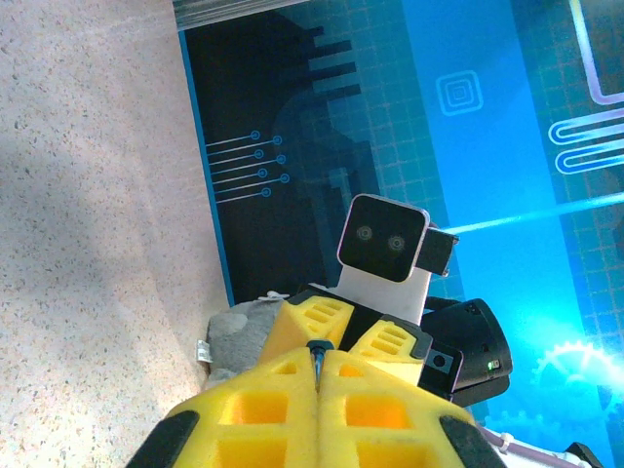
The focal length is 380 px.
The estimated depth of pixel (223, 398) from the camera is 69 mm.
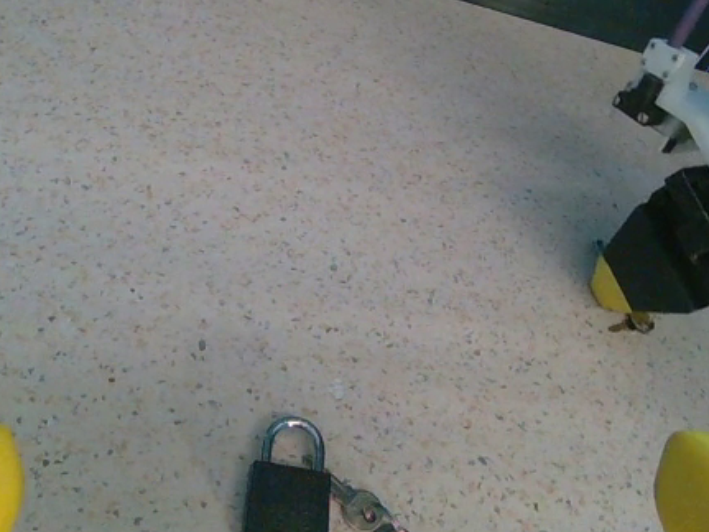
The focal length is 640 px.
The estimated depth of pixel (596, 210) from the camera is 452 mm.
